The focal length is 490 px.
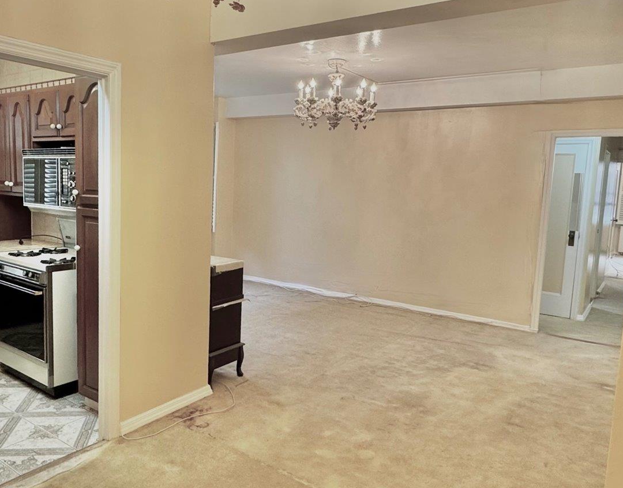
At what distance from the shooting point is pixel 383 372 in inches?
166

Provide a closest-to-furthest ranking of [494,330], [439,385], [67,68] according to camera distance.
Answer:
[67,68], [439,385], [494,330]

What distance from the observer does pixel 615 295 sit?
27.1ft

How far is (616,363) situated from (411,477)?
3.28 metres

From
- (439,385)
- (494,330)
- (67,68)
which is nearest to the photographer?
(67,68)

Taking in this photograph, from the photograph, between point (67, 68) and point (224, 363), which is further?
point (224, 363)

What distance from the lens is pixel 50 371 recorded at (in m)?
3.42

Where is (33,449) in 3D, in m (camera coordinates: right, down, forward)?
(-1.60, 1.18, 2.82)

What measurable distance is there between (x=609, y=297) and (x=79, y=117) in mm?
8208

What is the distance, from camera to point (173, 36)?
291 centimetres

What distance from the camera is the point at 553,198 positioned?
632 cm

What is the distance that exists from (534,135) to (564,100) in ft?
1.64

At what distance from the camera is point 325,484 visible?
2605 mm

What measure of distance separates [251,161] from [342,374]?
4494 mm

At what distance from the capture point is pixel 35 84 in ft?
13.1

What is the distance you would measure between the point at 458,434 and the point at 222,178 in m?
5.67

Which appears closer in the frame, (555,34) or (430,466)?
(430,466)

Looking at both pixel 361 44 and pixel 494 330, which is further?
pixel 494 330

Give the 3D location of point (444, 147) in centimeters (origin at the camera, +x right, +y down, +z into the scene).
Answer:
(164, -120, 605)

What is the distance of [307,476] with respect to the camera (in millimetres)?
2667

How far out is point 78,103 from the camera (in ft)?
11.3

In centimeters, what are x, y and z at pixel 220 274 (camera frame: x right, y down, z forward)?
(-70, 23, 369)

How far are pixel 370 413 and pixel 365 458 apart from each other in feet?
1.93
